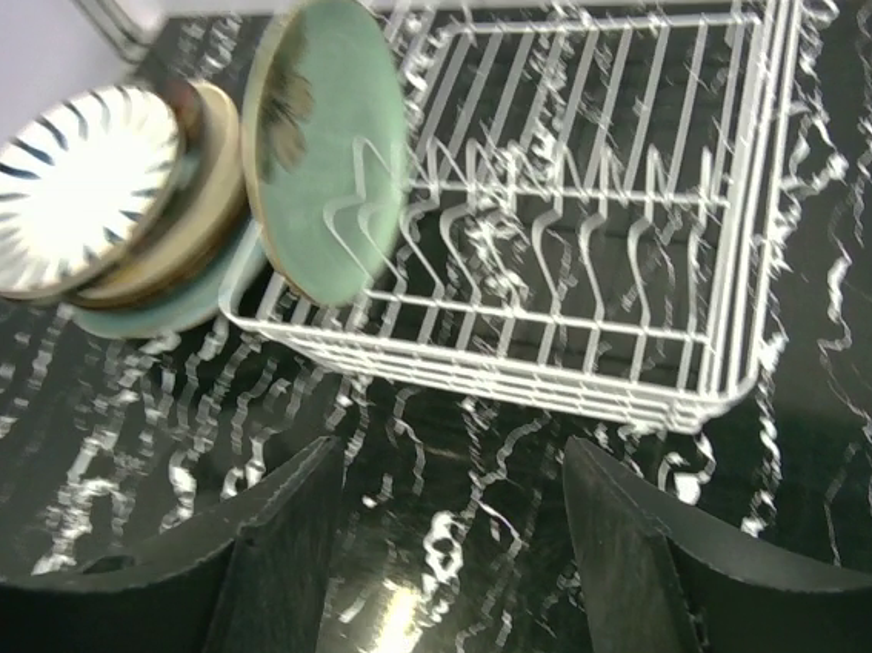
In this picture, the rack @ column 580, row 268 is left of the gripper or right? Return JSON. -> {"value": "right"}
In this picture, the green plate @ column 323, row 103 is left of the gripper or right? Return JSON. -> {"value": "left"}
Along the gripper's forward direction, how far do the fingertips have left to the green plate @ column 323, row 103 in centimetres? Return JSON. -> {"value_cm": 30.7}
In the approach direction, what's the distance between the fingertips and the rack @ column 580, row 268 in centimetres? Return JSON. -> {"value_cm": 27.5}
